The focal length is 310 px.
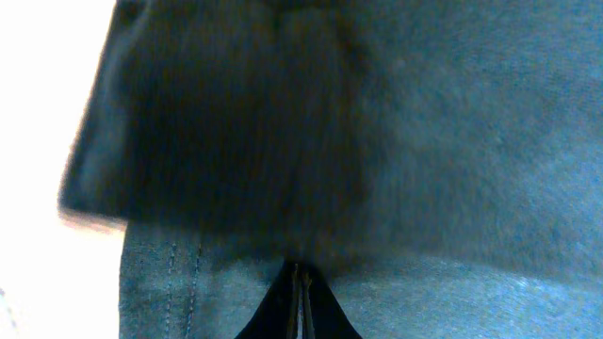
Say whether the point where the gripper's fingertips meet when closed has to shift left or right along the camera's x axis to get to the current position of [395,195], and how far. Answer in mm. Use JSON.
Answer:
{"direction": "right", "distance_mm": 30}

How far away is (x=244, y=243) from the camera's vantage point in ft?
0.34

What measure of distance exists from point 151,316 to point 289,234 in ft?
0.21

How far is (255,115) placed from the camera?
0.298 feet

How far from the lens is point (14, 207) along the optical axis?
0.10 meters

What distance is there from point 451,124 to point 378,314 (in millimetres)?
70

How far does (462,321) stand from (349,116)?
82 mm

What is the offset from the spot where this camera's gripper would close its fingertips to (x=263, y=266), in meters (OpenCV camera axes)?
(-0.013, -0.001, 0.009)

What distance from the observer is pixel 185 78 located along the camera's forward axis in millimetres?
88

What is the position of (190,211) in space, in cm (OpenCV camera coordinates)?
(-3.7, 1.3, 10.0)

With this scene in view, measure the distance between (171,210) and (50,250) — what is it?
0.05 meters

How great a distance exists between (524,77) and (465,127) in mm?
20

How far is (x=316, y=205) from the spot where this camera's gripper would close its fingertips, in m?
0.02

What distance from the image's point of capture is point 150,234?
0.341 ft

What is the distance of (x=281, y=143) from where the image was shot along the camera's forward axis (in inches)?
3.65

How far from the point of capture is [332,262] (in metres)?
0.10

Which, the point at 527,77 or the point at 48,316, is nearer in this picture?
the point at 527,77

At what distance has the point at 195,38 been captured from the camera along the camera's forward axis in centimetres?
8.5

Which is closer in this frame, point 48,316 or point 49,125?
point 49,125

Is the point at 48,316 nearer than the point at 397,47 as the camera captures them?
No

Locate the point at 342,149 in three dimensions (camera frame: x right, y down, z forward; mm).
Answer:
(12, -6, 93)

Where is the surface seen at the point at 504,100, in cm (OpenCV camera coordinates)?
(5.9, -2.0, 8.8)

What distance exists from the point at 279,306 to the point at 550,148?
3.52 inches

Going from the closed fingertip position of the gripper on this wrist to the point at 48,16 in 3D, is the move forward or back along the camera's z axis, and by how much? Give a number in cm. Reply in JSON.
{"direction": "back", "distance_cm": 2.0}

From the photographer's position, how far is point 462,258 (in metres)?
0.10
